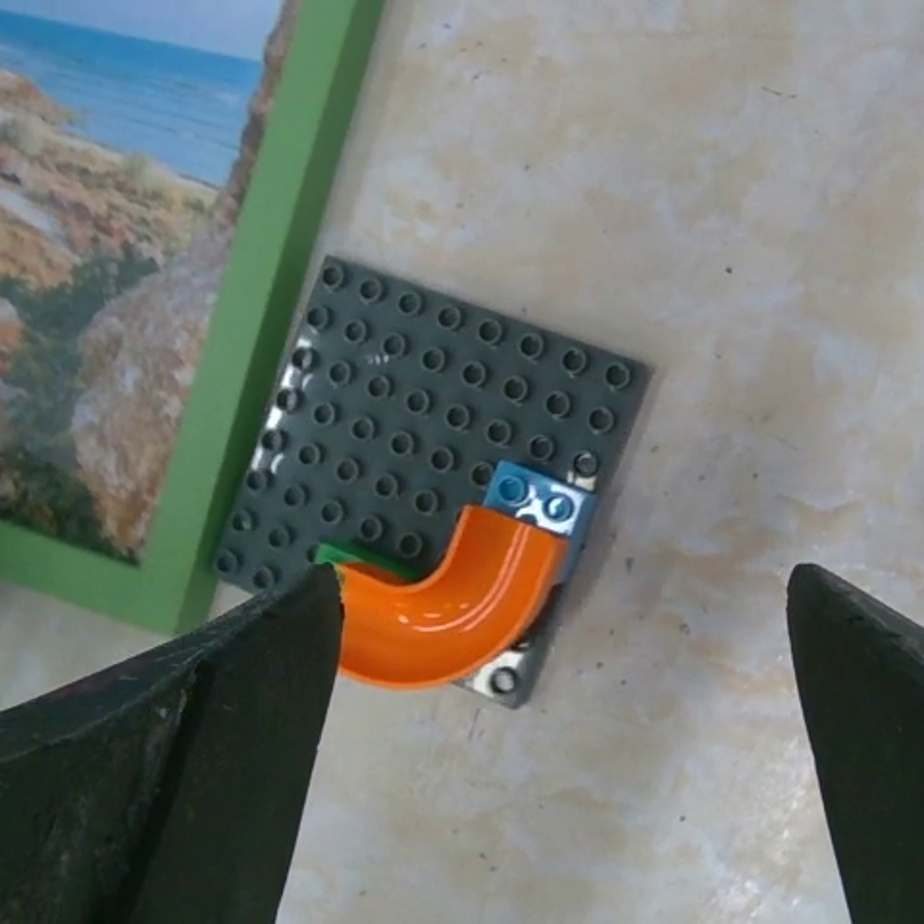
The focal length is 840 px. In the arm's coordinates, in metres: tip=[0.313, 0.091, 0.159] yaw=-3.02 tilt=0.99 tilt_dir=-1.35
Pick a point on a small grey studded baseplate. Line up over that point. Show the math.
Small grey studded baseplate: at (434, 389)
Spot straight below the gripper: (634, 572)
Gap right in the picture ≈ -0.072 m
Gap up in the picture ≈ 0.065 m
Picture right, in the arm's axes = (cos(yaw), sin(yaw)) = (cos(-3.02), sin(-3.02)) = (-0.993, -0.121)
Picture up, in the arm's axes = (-sin(yaw), cos(yaw)) = (0.121, -0.993)
Move = gap right · picture right + gap up · picture up = -0.072 · (-0.993, -0.121) + 0.065 · (0.121, -0.993) = (0.079, -0.056) m
Goal = tip + move = (0.313, 0.091) + (0.079, -0.056) = (0.392, 0.035) m
Length of the move = √(0.079² + (-0.056)²) = 0.097 m
Lined up already (within 0.02 m)? 0.097 ≥ 0.02, so no
